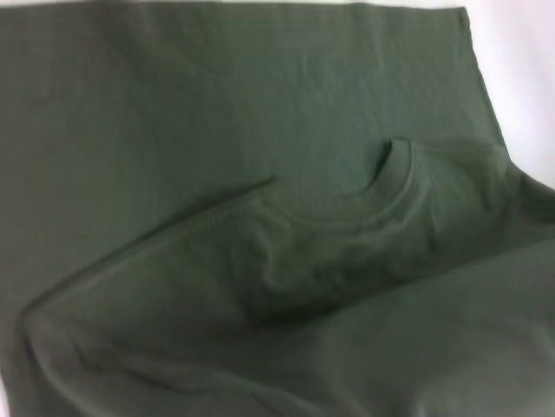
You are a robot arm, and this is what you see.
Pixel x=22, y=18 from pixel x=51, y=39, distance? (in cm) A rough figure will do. approx. 2 centimetres
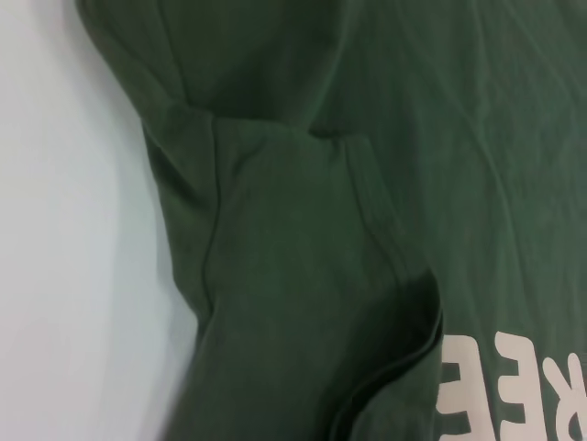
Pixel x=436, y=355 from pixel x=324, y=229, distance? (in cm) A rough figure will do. approx. 7 centimetres
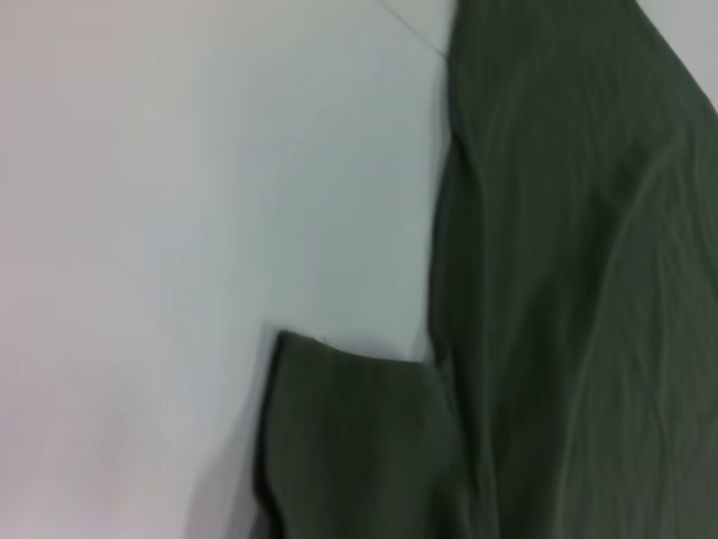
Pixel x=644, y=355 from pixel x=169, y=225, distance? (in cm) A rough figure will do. approx. 34 centimetres
